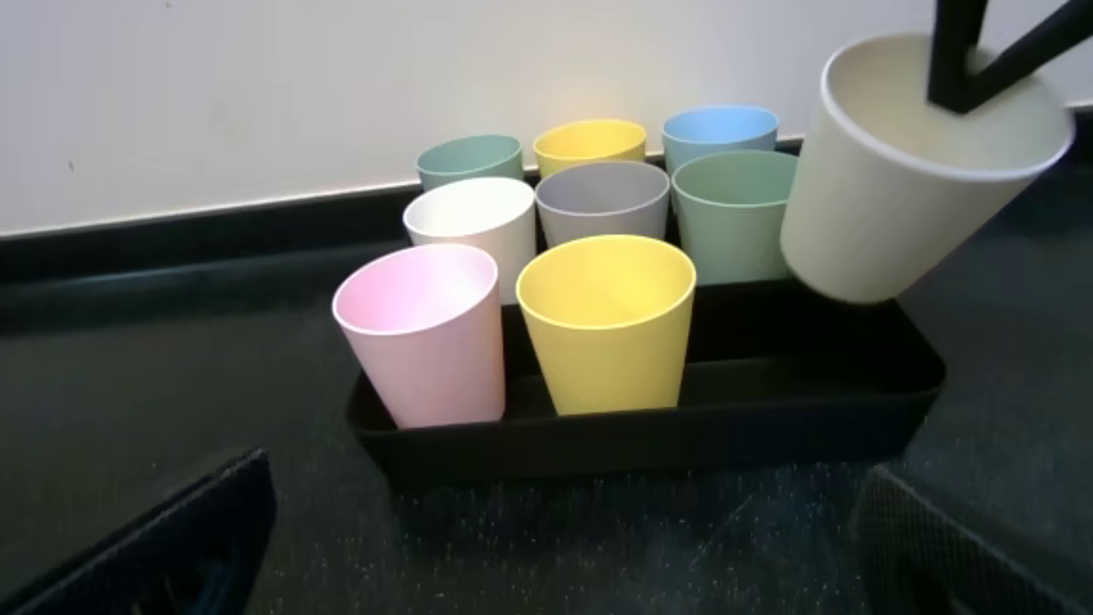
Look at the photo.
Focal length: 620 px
A puck slides from the black tray at (812, 371) horizontally toward the left border of the image. Will it go over the image's central vertical line?
A: yes B: no
A
Cutting a strip off one side of this photo to lose the pink cup at (416, 301) but keep the yellow cup at (606, 286), which side should I cut, right or left?
A: right B: left
B
